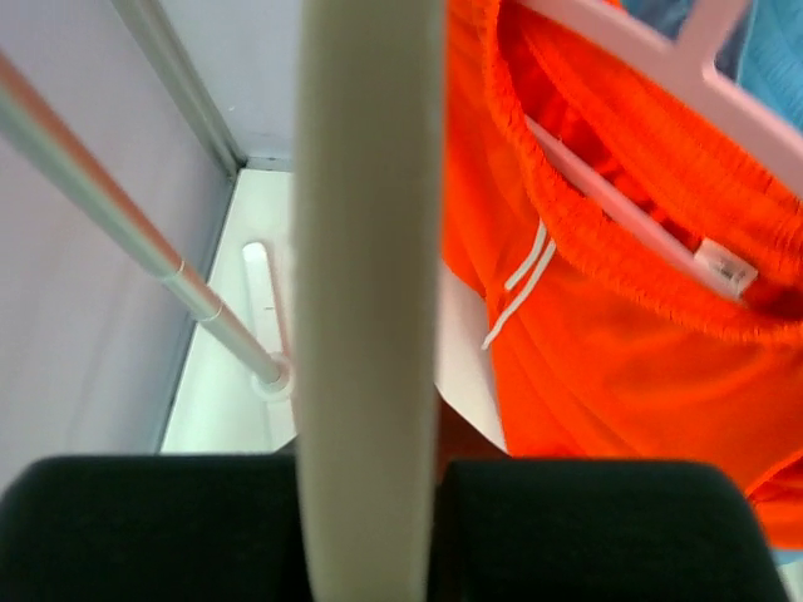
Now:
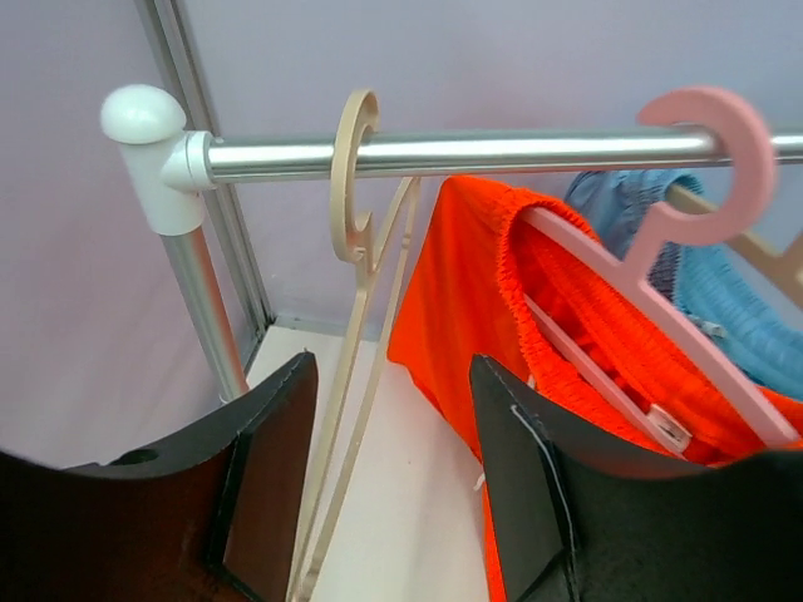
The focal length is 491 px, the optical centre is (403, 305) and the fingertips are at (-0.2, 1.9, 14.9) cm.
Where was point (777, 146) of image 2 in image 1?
out of view
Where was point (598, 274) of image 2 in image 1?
[633, 67]
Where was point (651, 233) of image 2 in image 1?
out of view
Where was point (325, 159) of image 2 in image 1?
out of view
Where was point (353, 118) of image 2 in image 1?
out of view
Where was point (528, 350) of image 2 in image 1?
[537, 190]
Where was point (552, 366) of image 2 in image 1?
[569, 207]
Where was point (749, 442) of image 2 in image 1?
out of view
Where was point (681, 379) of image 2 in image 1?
[745, 202]
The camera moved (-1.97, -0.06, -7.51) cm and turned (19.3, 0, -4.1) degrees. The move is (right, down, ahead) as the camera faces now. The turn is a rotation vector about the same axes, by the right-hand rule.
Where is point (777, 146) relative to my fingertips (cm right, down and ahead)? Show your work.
Match in image 1: out of view, so can't triangulate
Estimated depth ≈ 22.6 cm
Right of the camera ≈ 17.5 cm
Down from the camera ≈ -7.5 cm
Offset = (right, down, depth) - fingertips = (17.5, -7.5, 22.6) - (-0.2, 1.9, 14.9) = (17.7, -9.4, 7.7) cm
Between the fingers? no
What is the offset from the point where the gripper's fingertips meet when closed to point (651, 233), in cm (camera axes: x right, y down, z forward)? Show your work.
Match in image 1: out of view, so can't triangulate
Estimated depth ≈ 27.4 cm
Right of the camera ≈ 14.0 cm
Down from the camera ≈ -4.0 cm
Offset = (right, down, depth) - fingertips = (14.0, -4.0, 27.4) - (-0.2, 1.9, 14.9) = (14.2, -5.9, 12.5) cm
Between the fingers? no
